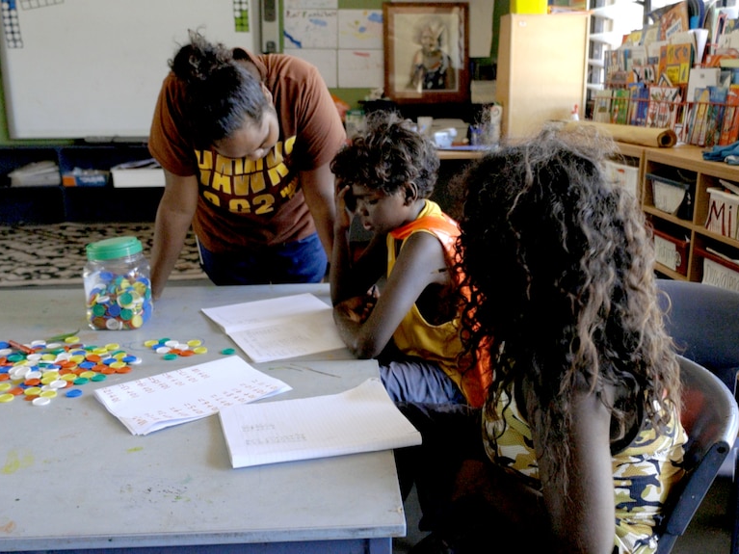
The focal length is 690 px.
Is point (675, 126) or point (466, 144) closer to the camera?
point (675, 126)

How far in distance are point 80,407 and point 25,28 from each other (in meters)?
4.13

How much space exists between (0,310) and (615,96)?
9.02ft

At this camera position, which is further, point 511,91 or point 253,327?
point 511,91

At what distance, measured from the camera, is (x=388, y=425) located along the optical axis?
39.6 inches

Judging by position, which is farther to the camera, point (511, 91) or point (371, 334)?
point (511, 91)

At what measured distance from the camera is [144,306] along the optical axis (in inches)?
58.6

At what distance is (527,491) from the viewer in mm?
1041

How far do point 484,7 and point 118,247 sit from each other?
375cm

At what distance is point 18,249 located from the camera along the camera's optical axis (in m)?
4.18

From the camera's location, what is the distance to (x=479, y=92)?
4351 millimetres

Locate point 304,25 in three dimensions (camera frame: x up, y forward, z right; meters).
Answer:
(1.64, 4.53, -0.42)

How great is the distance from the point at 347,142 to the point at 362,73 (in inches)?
125

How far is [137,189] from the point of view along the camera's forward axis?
4758 millimetres

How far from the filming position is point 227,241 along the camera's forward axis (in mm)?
1929

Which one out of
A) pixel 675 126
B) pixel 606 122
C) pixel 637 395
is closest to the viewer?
pixel 637 395

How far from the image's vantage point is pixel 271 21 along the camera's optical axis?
450 cm

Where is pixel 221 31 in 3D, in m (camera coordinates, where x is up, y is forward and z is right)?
(1.60, 4.51, -0.97)

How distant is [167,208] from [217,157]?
21cm

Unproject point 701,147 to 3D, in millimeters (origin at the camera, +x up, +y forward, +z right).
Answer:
(462, 2486, 1189)

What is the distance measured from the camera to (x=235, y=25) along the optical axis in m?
4.52

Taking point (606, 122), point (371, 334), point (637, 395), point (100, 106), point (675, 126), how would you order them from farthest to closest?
point (100, 106) > point (606, 122) > point (675, 126) > point (371, 334) > point (637, 395)

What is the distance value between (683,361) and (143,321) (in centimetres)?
107
